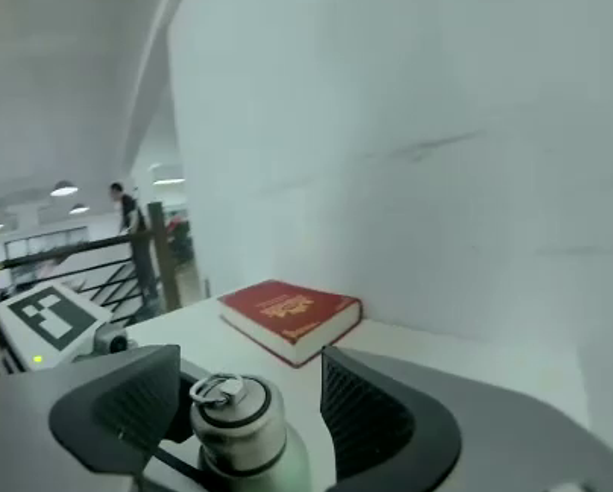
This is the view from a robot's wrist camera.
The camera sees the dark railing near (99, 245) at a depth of 1.552 m.
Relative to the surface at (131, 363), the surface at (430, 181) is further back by 0.268 m.
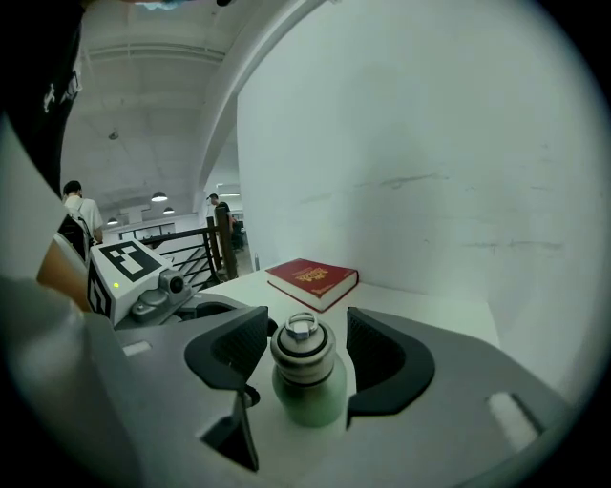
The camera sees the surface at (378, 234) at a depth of 0.364 m.
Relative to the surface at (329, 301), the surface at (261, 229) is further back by 0.511 m.
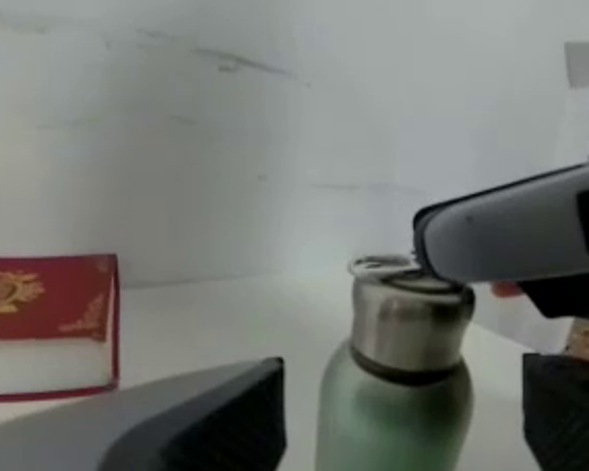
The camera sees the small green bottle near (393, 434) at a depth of 0.105 m.
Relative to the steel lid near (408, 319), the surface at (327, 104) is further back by 0.346 m.
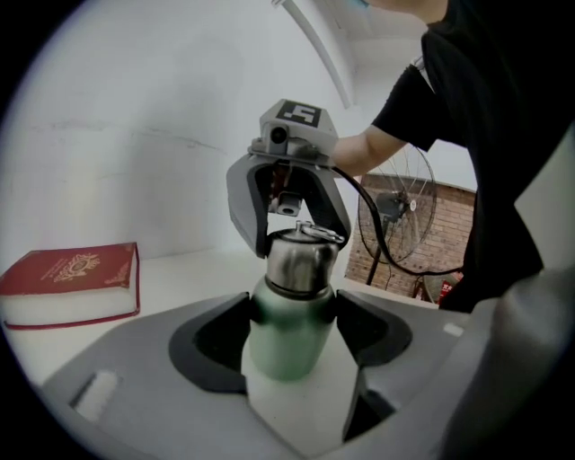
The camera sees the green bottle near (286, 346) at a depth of 0.088 m.
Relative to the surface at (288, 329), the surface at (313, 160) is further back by 0.056 m.
